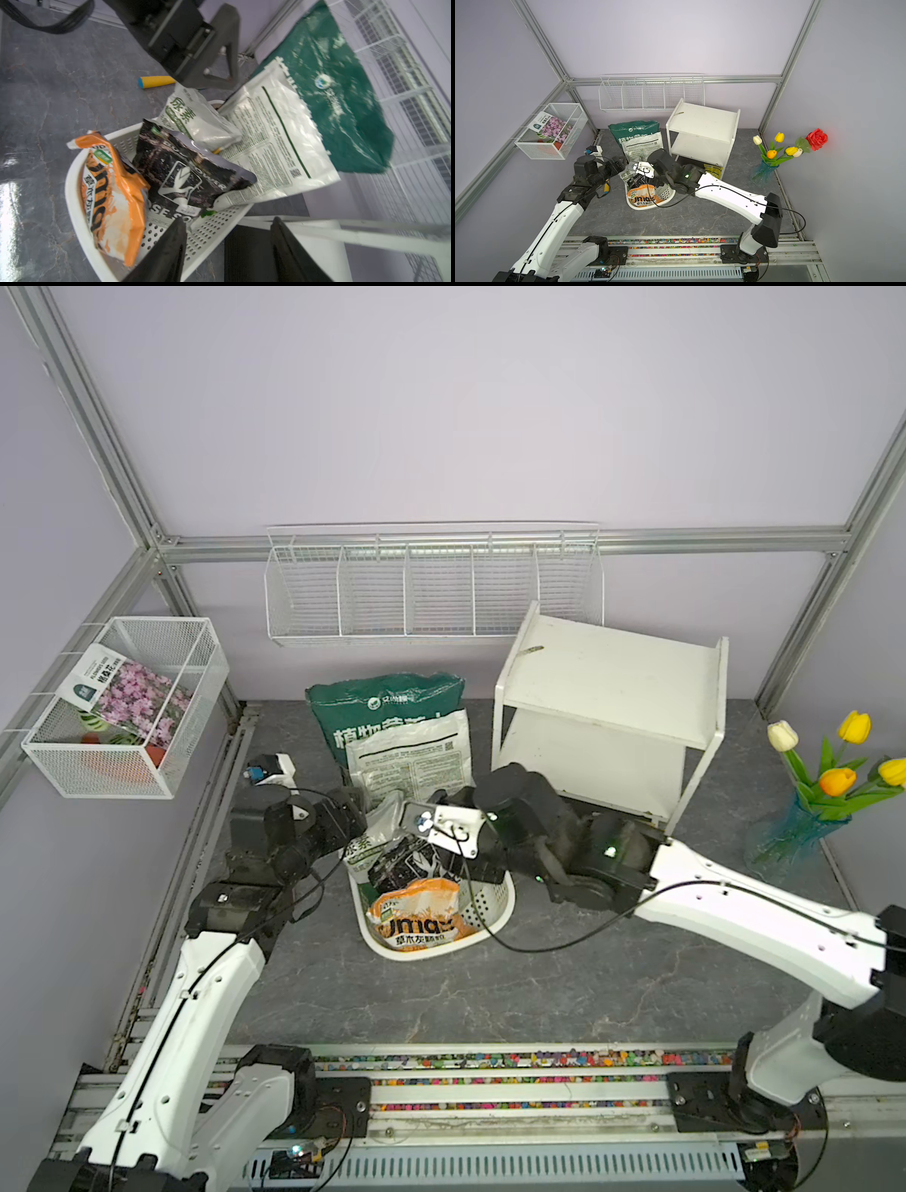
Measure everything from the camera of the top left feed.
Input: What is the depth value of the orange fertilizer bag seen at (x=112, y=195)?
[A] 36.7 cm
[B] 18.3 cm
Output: B
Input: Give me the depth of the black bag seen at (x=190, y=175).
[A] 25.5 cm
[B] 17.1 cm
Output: A
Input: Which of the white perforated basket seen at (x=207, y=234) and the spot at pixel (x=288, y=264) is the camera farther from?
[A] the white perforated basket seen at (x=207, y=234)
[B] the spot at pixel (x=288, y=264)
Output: A
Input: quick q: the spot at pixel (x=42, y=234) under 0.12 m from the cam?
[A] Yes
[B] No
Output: B
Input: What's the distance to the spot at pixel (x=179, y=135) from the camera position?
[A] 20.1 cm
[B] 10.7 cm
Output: A
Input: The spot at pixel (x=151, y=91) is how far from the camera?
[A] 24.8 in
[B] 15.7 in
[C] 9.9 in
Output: B
